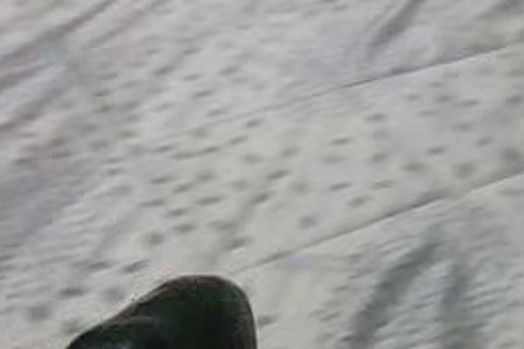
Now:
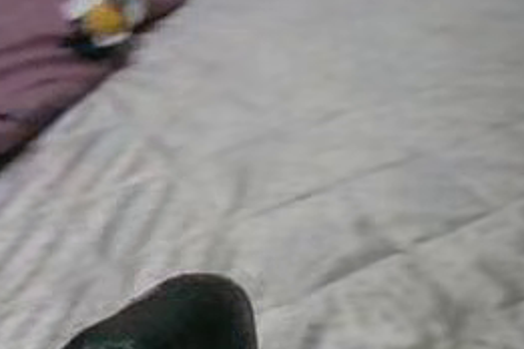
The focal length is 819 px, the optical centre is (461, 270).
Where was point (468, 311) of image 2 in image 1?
out of view
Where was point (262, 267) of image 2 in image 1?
out of view
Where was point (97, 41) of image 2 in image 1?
out of view
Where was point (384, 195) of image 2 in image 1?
out of view
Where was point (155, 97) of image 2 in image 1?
out of view
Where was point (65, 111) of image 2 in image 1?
out of view
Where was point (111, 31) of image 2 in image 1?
out of view
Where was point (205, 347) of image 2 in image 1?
on the gripper
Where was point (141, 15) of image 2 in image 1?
out of view
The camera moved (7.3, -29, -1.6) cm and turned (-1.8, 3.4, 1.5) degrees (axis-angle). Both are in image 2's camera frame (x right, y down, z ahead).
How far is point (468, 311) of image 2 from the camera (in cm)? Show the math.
In image 1: out of view, so can't triangulate
Depth by eye ≈ 59.4 cm
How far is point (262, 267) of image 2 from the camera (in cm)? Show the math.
In image 1: out of view, so can't triangulate
Depth by eye ≈ 61.3 cm
